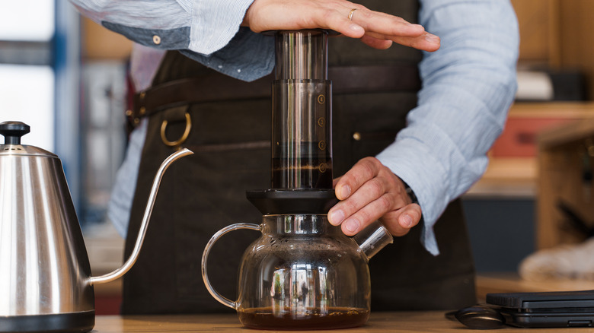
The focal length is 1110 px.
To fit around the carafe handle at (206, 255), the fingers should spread 0.07 metres.
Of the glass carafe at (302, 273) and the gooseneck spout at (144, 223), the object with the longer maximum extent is the glass carafe.
